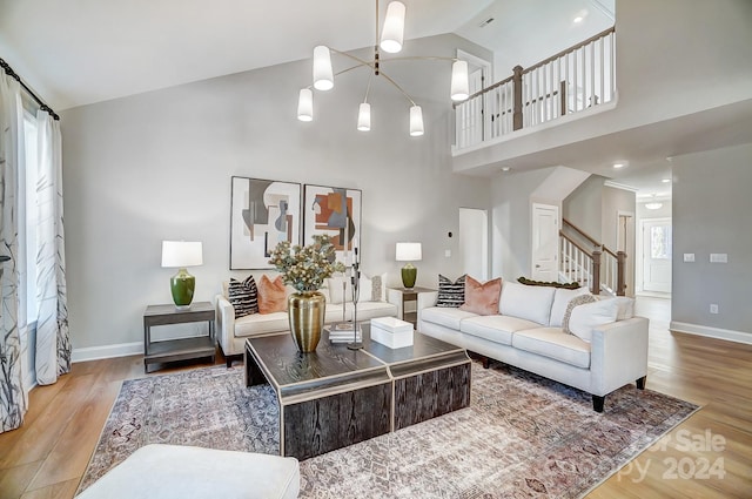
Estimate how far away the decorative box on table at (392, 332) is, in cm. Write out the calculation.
Endpoints: (370, 332), (414, 332)
True size ≈ 33.7 cm
Size in the image = 414 − 370 = 44 px
Focal length ≈ 350 px
Distance from the camera = focal length × true size ÷ size in the image = 350 × 33.7 ÷ 44 = 268.1 cm
